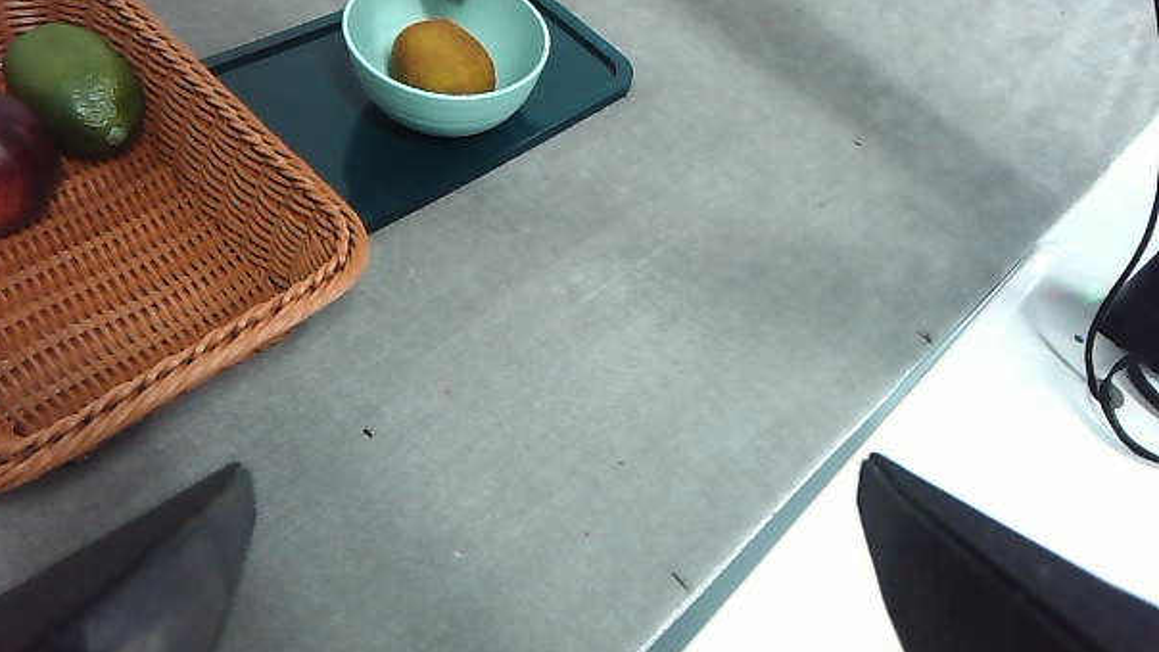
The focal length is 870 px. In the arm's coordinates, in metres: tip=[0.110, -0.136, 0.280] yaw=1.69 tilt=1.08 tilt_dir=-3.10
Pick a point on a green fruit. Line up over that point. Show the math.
Green fruit: pixel (60, 66)
Going straight down, the gripper lands: below the picture
Gap right in the picture ≈ -0.223 m
Gap up in the picture ≈ 0.304 m
Picture right, in the arm's axes = (cos(yaw), sin(yaw)) = (cos(1.69), sin(1.69)) = (-0.119, 0.993)
Picture up, in the arm's axes = (-sin(yaw), cos(yaw)) = (-0.993, -0.119)
Move = gap right · picture right + gap up · picture up = -0.223 · (-0.119, 0.993) + 0.304 · (-0.993, -0.119) = (-0.275, -0.258) m
Target = tip + move = (0.110, -0.136) + (-0.275, -0.258) = (-0.165, -0.394) m
Length of the move = √((-0.275)² + (-0.258)²) = 0.377 m
Lined up before the move (within 0.02 m)? 0.377 ≥ 0.02, so no
